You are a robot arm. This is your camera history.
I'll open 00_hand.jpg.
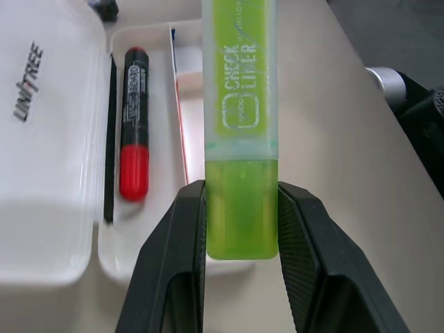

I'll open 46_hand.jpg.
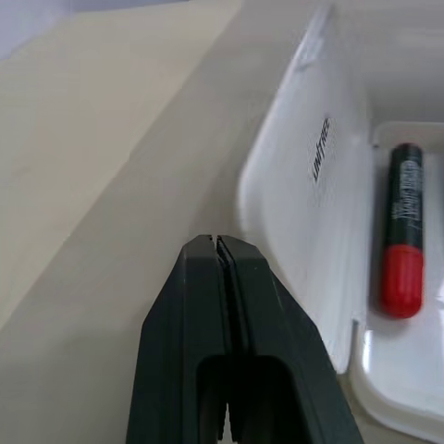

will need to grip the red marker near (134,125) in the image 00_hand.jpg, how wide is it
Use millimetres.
I'd say 16mm.
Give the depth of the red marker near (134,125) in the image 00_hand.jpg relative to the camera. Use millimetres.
Somewhere near 168mm.
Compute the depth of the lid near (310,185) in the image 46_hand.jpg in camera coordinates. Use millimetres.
The depth is 149mm.
